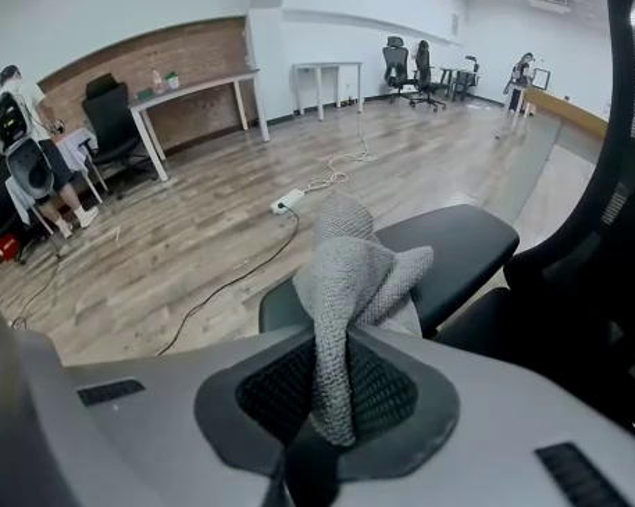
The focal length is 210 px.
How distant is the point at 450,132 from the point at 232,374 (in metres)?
2.857

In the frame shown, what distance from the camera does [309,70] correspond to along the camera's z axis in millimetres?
2211

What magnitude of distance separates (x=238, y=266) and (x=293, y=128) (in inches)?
78.70

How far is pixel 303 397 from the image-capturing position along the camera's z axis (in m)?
0.096

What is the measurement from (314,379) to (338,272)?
5.6 centimetres

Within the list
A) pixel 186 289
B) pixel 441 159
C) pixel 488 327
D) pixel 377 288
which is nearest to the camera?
pixel 377 288

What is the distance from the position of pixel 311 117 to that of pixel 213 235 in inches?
90.94

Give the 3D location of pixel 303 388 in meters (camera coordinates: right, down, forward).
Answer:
(-0.007, 0.066, 0.096)

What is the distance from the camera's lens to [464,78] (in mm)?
3015

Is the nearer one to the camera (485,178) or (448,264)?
(448,264)

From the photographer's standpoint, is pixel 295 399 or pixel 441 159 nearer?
pixel 295 399

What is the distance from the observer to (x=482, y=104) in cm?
317.5

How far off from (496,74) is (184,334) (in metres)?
6.580

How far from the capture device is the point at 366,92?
9.562 ft

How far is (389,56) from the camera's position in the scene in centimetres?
239.2

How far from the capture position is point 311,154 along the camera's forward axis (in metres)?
1.685

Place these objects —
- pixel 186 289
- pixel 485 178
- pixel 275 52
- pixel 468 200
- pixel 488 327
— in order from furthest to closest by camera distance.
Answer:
pixel 275 52
pixel 485 178
pixel 468 200
pixel 186 289
pixel 488 327

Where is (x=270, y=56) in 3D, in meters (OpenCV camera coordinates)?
(-0.622, -2.306, 1.823)

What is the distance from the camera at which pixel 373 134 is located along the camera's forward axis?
194.3 cm

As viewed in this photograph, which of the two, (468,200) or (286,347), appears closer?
(286,347)

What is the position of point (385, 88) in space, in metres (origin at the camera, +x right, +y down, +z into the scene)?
(1.238, -3.036, 3.019)

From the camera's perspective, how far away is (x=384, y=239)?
161 millimetres

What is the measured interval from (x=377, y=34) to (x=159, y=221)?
157.54 inches
